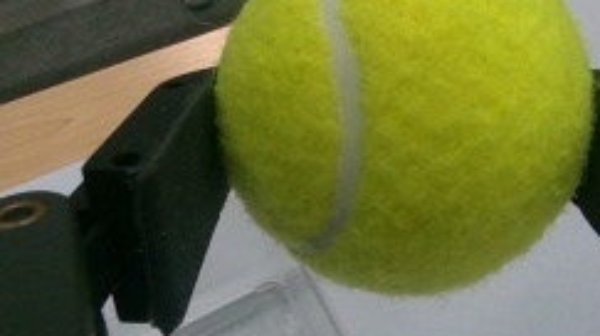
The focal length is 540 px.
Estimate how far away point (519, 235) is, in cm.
9.2
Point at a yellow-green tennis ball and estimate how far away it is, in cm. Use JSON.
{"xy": [403, 75], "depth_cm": 8.0}
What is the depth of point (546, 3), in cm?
9.1
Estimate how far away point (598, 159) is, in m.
0.099
